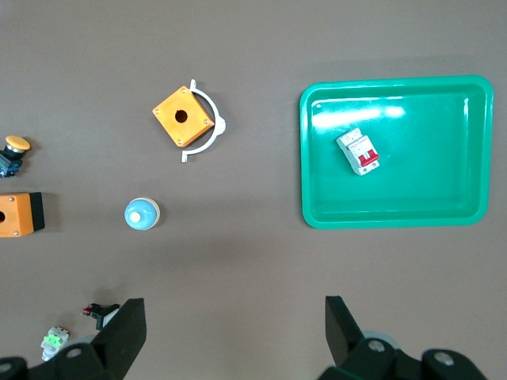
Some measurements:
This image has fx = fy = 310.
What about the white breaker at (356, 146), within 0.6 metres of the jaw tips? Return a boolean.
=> True
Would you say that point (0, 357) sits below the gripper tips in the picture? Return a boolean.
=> True
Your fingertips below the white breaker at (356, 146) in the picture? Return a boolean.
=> True
